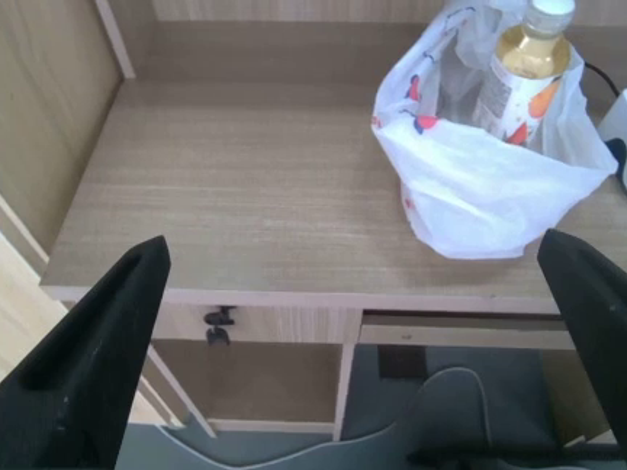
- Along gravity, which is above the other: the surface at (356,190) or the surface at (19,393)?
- The surface at (19,393) is higher.
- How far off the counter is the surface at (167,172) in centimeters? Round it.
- Its height is 0 cm.
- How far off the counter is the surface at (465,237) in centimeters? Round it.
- It's 5 cm up.
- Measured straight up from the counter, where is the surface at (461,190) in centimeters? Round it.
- Its height is 8 cm.
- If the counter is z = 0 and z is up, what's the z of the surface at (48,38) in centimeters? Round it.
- Its height is 11 cm.
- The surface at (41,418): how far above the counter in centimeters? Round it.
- It's 32 cm up.
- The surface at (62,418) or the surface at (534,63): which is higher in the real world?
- It's the surface at (62,418).
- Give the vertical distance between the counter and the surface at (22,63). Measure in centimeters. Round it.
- It's 12 cm up.
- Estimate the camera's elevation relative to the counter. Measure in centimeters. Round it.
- The camera is at 40 cm.
